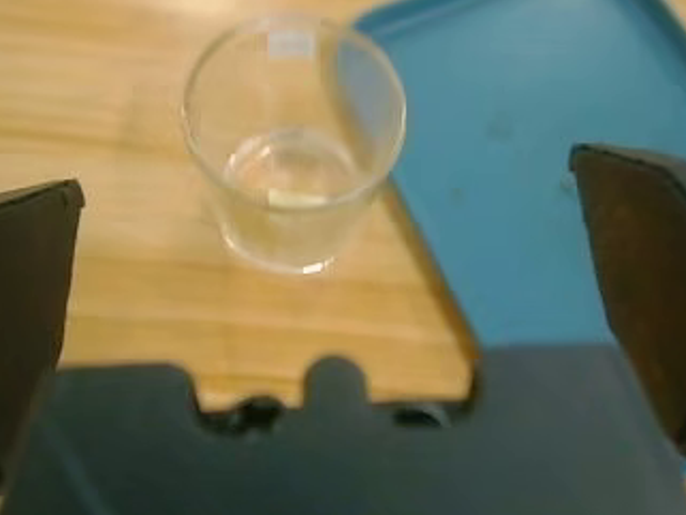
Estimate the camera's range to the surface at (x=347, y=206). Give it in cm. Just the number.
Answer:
19.9
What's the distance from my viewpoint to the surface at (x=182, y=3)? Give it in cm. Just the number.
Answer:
30.4
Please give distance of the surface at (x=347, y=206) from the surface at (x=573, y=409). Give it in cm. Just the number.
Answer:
14.8
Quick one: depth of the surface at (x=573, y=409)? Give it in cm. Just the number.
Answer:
5.5
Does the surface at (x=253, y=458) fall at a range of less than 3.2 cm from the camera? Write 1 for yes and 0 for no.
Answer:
0
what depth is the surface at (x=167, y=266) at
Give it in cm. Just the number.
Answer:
26.4
